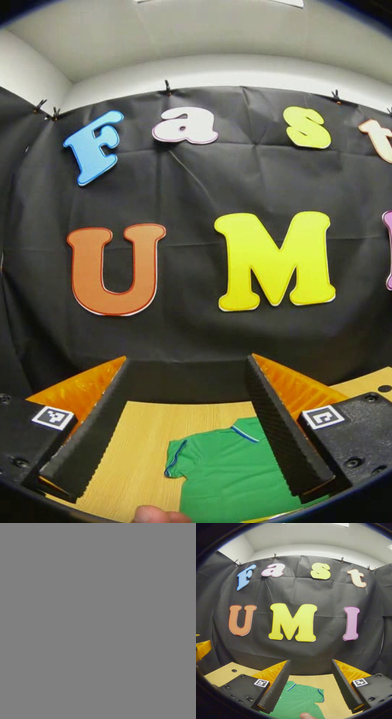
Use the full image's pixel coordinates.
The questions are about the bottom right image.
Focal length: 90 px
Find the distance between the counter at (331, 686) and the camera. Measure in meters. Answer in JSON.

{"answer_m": 0.398}

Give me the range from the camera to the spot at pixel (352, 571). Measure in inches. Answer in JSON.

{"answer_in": 26.8}

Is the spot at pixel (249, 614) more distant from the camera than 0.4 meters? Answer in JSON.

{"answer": true}

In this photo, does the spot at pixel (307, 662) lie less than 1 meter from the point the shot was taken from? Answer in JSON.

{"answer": true}

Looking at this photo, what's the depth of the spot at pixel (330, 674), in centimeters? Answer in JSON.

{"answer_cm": 58.7}

